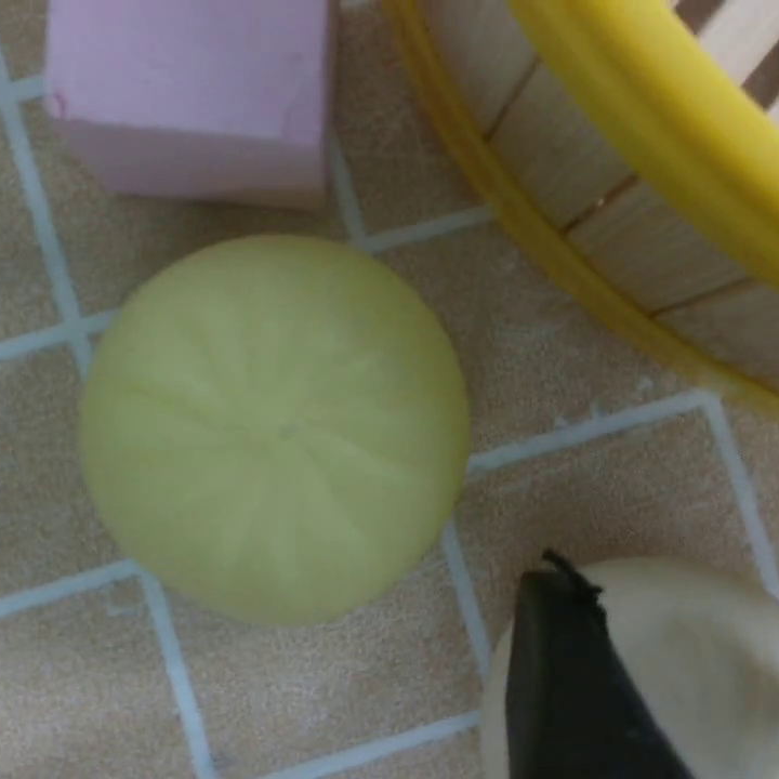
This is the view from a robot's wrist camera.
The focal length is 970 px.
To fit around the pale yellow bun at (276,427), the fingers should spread 0.054 metres.
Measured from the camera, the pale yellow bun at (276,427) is 0.125 metres away.
